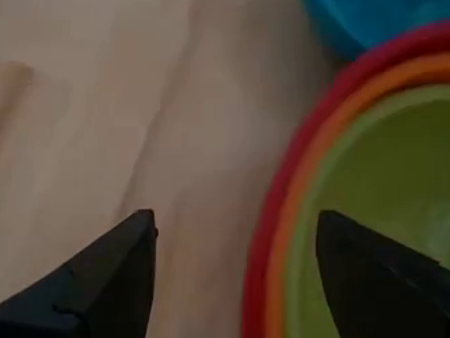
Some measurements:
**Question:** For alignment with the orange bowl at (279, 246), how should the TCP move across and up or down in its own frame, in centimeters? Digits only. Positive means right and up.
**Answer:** +1.8, -3.4

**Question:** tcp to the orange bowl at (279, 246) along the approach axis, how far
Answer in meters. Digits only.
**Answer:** 0.050

